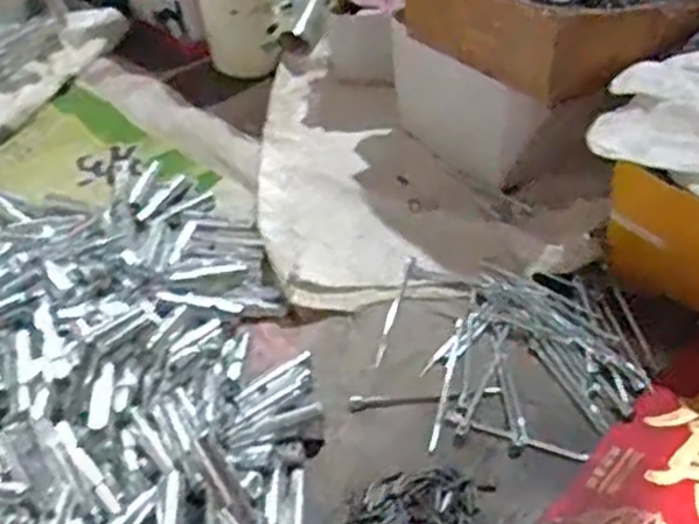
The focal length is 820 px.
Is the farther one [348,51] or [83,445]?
[348,51]

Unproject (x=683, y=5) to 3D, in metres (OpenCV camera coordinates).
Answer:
(0.207, -0.159, 0.485)

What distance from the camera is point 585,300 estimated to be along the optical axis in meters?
0.482

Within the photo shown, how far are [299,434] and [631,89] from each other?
0.268 metres

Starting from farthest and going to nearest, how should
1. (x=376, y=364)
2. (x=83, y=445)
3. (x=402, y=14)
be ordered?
(x=402, y=14) > (x=376, y=364) > (x=83, y=445)

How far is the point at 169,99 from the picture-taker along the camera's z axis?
692mm

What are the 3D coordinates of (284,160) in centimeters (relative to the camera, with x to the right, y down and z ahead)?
(-5.0, -7.8, 62.5)

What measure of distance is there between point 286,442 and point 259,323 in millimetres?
99

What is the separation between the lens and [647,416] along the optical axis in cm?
42.3

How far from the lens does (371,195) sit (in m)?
0.586

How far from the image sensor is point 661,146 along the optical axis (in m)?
0.439

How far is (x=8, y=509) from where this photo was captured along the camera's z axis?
36.5 centimetres

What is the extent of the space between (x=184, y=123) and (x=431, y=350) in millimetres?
310

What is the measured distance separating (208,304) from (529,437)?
8.04 inches

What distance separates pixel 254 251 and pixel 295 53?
0.812 feet

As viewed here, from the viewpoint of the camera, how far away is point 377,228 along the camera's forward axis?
1.849ft

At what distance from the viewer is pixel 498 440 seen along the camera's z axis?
0.431 meters

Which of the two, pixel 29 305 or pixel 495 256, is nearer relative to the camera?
pixel 29 305

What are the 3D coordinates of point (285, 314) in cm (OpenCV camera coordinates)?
(-3.9, 3.2, 51.6)

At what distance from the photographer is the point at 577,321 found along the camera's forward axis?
1.546ft

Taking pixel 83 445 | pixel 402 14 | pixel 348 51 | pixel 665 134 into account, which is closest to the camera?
pixel 83 445

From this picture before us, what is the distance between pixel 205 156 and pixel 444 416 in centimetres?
30.8

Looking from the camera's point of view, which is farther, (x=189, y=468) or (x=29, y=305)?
(x=29, y=305)
